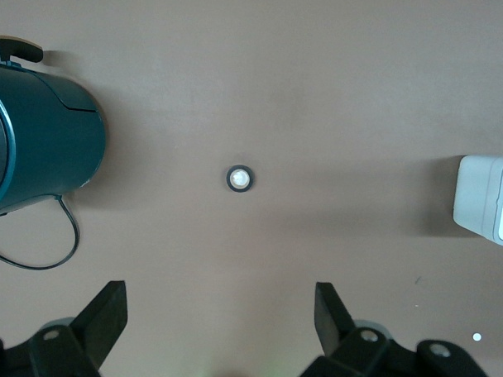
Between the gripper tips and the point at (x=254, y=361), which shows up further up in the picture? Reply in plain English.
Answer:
The gripper tips are further up in the picture.
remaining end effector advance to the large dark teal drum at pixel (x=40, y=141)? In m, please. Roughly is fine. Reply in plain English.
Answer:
Only counting the approach direction, the large dark teal drum at pixel (x=40, y=141) is forward of the fingertip plane by 0.27 m.
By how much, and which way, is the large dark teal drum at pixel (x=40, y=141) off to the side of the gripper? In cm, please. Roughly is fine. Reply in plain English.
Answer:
Seen from the wrist camera, the large dark teal drum at pixel (x=40, y=141) is offset from the fingertips by 26 cm left.
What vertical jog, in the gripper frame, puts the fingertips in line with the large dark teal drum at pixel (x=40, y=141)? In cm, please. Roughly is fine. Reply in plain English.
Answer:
The up/down offset of the large dark teal drum at pixel (x=40, y=141) from the tool axis, in the tool frame, is 9 cm up.
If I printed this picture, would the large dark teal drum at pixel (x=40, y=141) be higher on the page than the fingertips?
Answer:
Yes.
